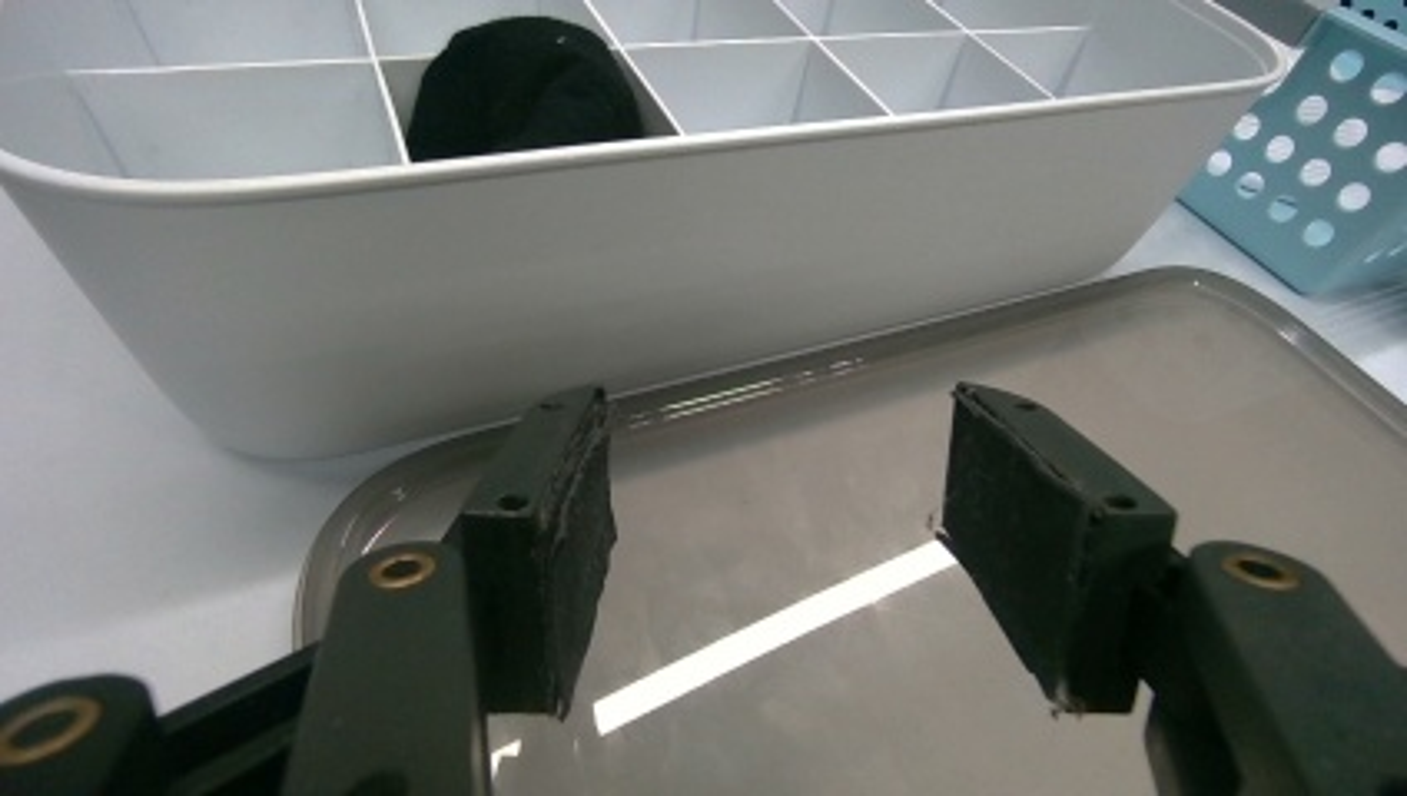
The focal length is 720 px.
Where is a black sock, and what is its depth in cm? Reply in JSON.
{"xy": [519, 81], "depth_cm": 16.0}
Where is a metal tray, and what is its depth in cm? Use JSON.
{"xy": [1232, 399], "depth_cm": 22.3}
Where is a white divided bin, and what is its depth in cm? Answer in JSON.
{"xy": [698, 250], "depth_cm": 15.1}
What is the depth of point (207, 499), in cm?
15.3
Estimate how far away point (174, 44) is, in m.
0.214
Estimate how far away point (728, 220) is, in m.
0.147
